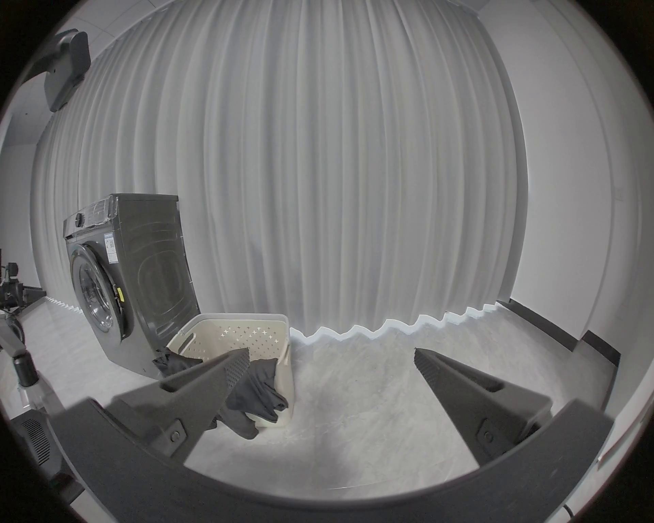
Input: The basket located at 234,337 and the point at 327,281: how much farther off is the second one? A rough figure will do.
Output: 0.29m
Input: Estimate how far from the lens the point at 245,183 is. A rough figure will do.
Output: 0.79m
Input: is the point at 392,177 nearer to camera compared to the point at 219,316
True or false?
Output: false
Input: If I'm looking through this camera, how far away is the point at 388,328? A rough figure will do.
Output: 1.07m
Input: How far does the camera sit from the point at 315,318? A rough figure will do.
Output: 0.96m
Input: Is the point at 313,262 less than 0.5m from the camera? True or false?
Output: false
